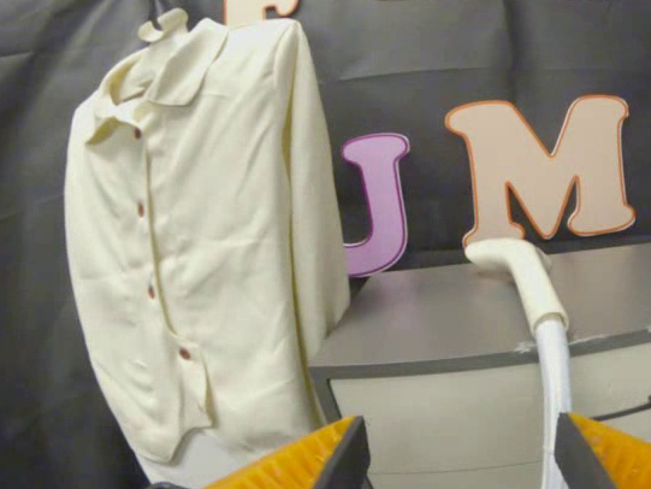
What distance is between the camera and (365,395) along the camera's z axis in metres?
0.326

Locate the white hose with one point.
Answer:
[550, 446]

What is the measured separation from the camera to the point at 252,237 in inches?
15.07

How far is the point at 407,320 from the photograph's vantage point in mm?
397

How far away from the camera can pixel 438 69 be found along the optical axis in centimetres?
63.2

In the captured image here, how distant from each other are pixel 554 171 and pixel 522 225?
129 millimetres

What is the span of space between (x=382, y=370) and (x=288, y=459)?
213 millimetres

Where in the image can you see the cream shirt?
(200, 241)

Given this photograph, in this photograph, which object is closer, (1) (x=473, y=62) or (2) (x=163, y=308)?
(2) (x=163, y=308)

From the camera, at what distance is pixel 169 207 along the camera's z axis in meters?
0.420

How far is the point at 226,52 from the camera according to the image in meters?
0.399

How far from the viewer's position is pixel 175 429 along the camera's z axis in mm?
436

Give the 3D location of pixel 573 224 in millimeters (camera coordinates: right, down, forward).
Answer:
(439, -48, 606)

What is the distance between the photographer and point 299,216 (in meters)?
0.397

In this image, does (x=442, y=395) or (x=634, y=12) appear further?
(x=634, y=12)

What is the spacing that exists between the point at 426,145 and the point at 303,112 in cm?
33.8

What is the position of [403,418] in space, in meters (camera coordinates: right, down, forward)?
(0.060, 0.179, 0.319)

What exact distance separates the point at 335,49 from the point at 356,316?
0.572 metres

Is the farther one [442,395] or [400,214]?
[400,214]
